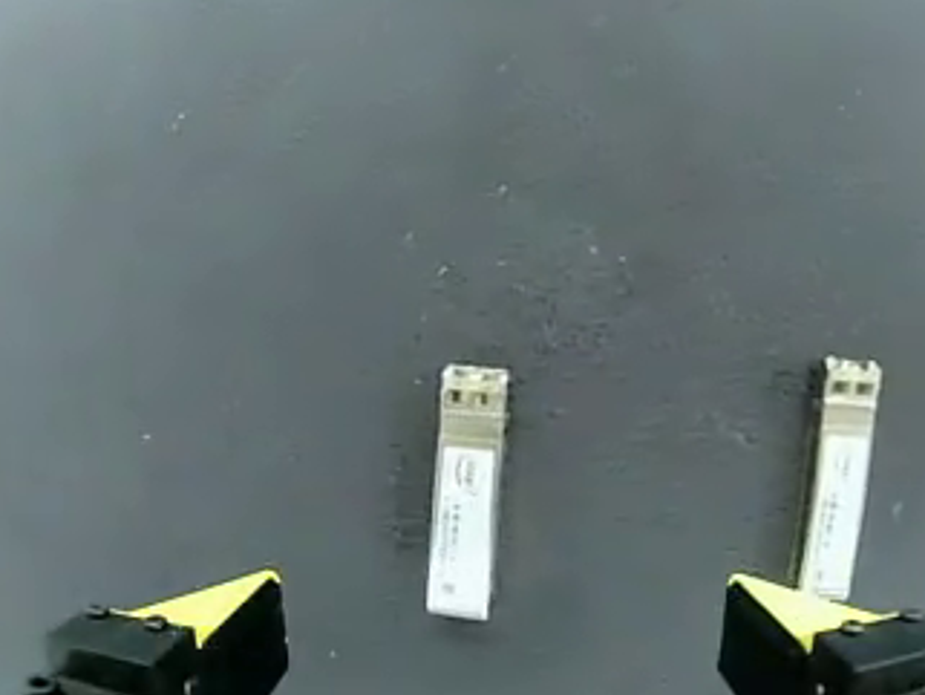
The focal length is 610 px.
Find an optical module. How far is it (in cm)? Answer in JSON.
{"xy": [471, 491], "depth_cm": 12.8}
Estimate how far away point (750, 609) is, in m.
0.084
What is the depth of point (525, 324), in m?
0.136
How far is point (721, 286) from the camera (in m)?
0.133
